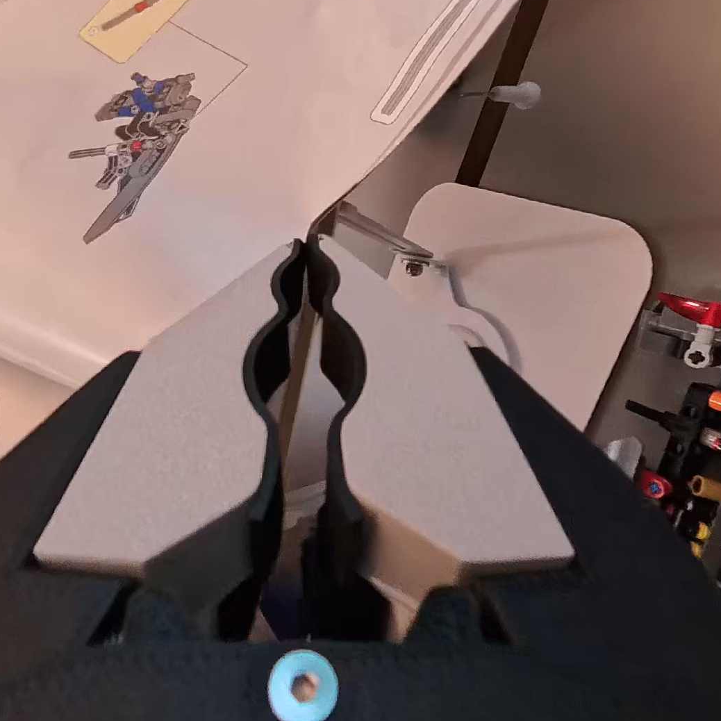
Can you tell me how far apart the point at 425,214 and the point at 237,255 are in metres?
0.244

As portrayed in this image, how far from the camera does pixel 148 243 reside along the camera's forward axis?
0.170 metres

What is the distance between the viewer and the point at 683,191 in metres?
0.270

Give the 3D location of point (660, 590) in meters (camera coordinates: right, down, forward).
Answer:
(0.032, 0.024, 0.067)

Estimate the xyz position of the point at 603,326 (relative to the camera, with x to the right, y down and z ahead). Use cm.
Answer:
(11.8, -2.0, 29.0)

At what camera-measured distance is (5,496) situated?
2.70 inches

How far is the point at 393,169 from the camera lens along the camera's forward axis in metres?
0.413

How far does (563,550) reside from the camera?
7.0 cm

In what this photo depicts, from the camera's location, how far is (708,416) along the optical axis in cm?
24.0

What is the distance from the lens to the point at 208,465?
0.075 m

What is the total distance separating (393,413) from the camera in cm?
8.5

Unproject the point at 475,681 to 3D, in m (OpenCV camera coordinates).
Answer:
(0.010, 0.028, 0.054)

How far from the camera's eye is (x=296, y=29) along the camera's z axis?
0.179m
